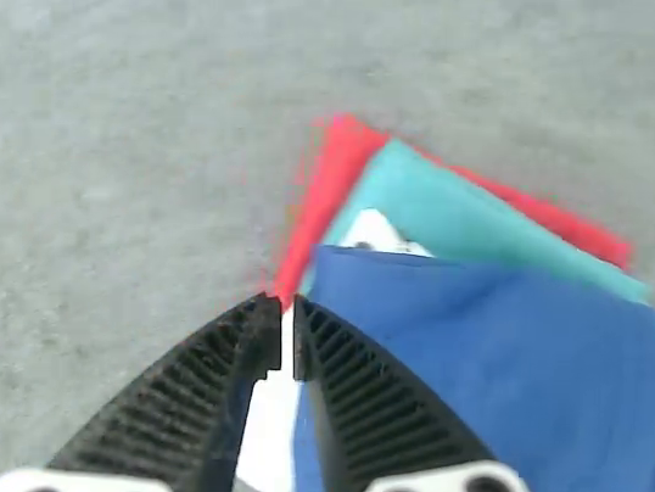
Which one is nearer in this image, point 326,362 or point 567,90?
point 326,362

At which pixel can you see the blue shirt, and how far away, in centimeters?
(494, 367), 22.1 centimeters

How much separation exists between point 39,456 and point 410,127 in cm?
24.8

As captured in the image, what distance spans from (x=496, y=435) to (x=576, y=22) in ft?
0.754

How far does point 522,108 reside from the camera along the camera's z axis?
1.001ft

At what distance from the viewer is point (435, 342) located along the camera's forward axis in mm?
226

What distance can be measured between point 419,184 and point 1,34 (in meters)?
0.211

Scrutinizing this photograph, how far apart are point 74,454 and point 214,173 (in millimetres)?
208

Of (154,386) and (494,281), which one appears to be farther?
(494,281)

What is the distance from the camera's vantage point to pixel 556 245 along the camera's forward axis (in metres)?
0.271

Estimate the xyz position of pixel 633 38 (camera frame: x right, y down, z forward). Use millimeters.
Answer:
(173, -117, 315)

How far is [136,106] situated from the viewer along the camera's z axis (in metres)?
0.271

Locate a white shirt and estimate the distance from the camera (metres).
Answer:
(375, 231), 0.263 metres

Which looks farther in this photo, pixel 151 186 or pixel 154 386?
pixel 151 186

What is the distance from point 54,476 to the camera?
0.076m

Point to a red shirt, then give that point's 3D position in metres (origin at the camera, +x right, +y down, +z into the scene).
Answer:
(342, 165), at (0.008, -0.041, 0.277)

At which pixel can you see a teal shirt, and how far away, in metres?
(446,212), 0.266 metres

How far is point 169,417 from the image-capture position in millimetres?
92

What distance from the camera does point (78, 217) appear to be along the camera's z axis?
0.876 feet

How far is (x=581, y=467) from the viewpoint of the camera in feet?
0.697

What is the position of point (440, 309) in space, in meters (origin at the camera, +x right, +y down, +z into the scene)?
(0.047, 0.026, 0.231)
